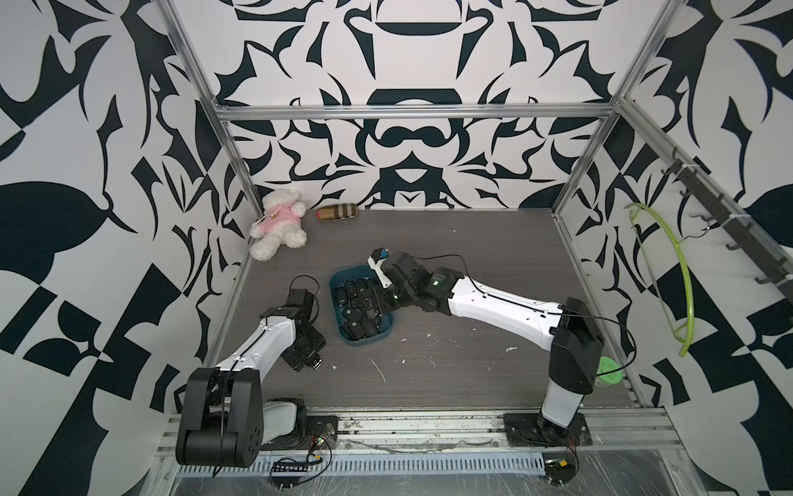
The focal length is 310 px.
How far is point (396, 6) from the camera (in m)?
0.750
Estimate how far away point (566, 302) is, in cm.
48.9
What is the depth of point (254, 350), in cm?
50.3
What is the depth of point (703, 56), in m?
0.683
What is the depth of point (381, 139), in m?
1.039
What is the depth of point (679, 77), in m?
0.745
